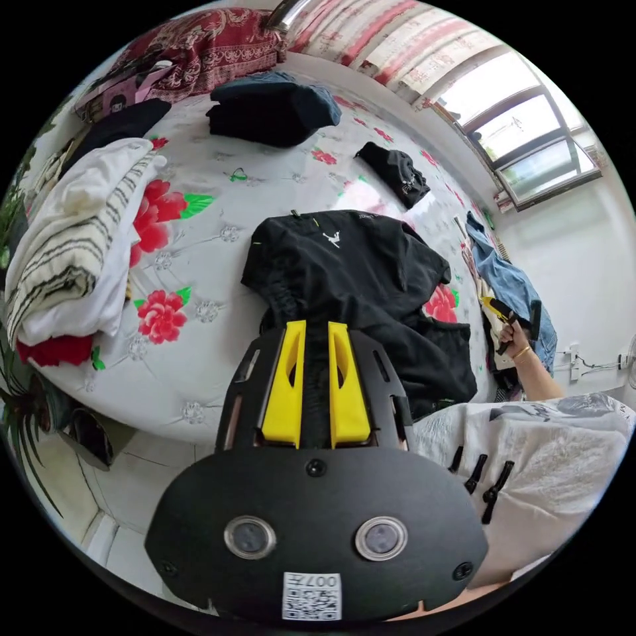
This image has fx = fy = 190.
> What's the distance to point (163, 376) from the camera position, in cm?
Roughly 21.3 centimetres from the viewpoint.
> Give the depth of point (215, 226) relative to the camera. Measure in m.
Depth: 0.288 metres.
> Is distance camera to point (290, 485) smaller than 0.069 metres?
Yes.
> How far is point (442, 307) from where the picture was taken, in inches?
It's about 21.2 inches away.
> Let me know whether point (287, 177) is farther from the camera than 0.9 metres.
No.
